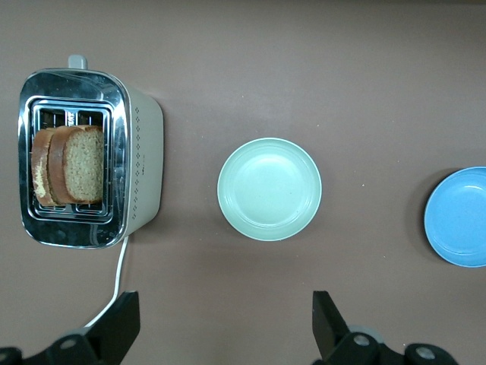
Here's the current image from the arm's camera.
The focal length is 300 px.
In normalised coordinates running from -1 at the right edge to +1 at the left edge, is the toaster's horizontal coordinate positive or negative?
positive

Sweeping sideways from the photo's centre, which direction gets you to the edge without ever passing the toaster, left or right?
right

